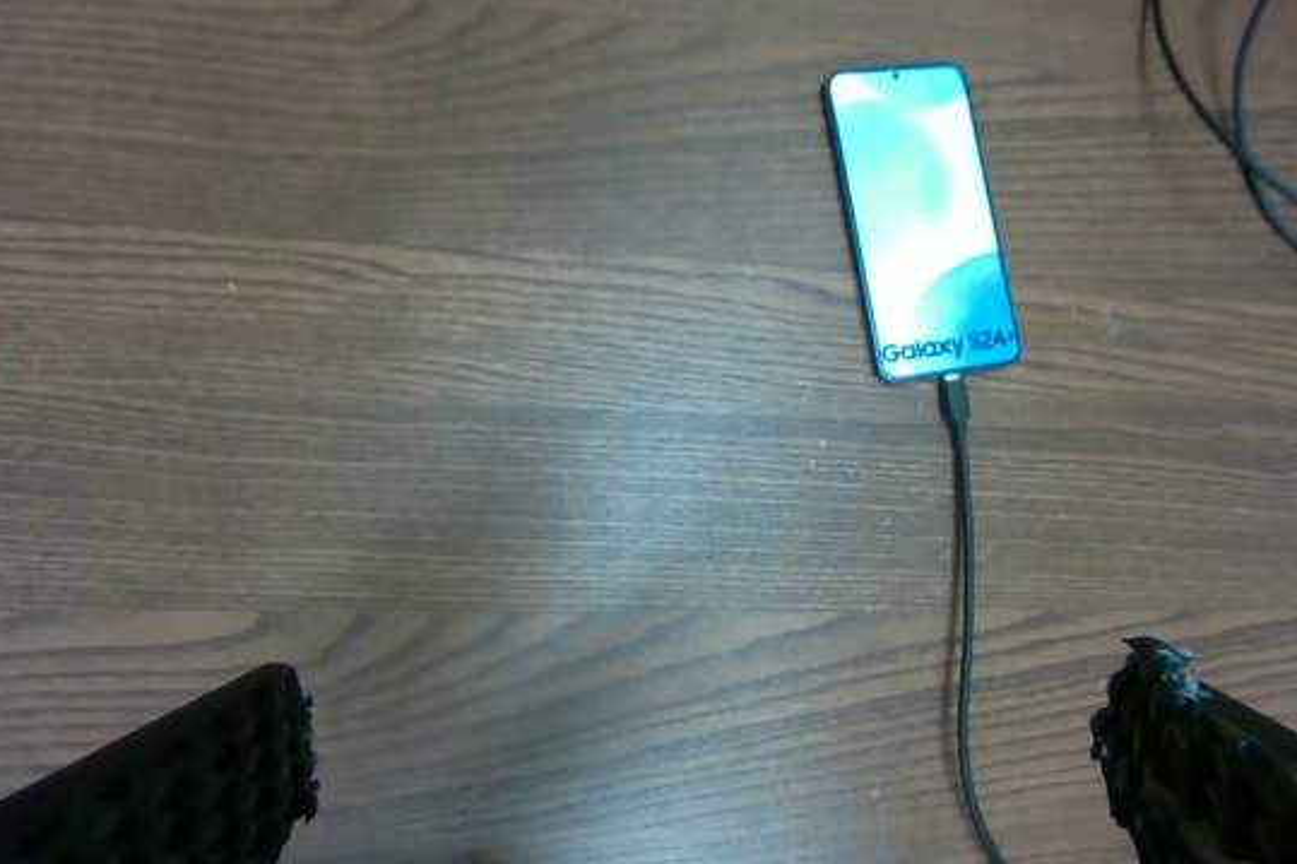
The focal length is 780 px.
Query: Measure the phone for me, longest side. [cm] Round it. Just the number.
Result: 16
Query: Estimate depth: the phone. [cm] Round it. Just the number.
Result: 39
